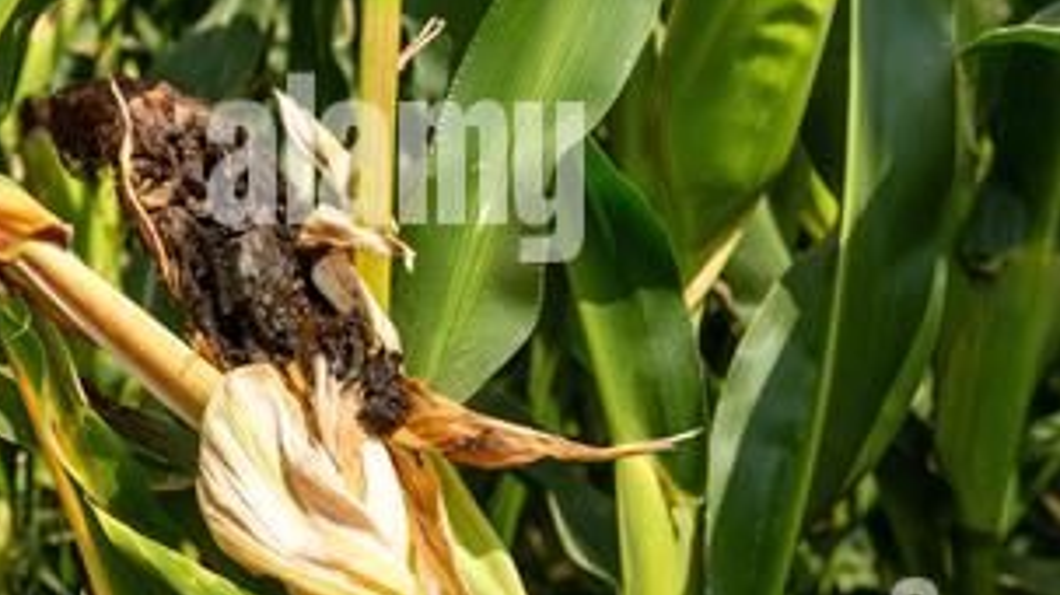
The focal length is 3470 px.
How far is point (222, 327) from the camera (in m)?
1.103
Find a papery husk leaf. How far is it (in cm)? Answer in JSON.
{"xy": [344, 540], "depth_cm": 106.9}
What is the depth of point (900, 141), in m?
1.247
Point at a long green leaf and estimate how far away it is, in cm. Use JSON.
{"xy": [893, 120], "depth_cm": 124.8}
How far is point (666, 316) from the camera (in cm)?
122.0
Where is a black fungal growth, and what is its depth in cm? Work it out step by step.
Pixel: (218, 253)
Edge pixels: (75, 89), (397, 428)
Apparent span = sqrt((397 - 75)^2 + (428 - 89)^2) = 468 px
True span ≈ 14.9 cm
Depth = focal length * true span / apparent span = 3470 * 14.9 / 468 = 110.5 cm
